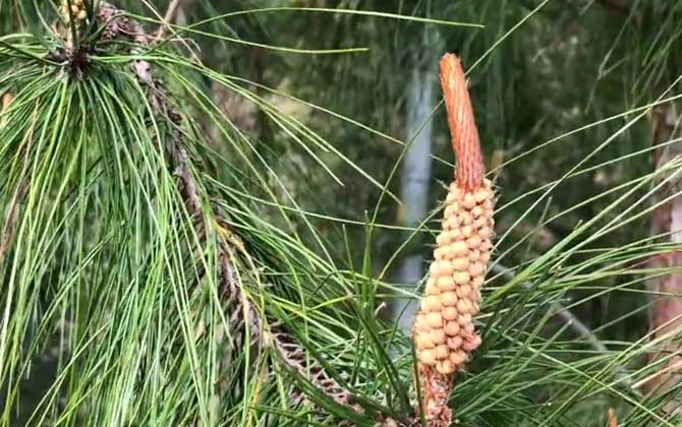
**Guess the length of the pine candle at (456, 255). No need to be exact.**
0.14 metres

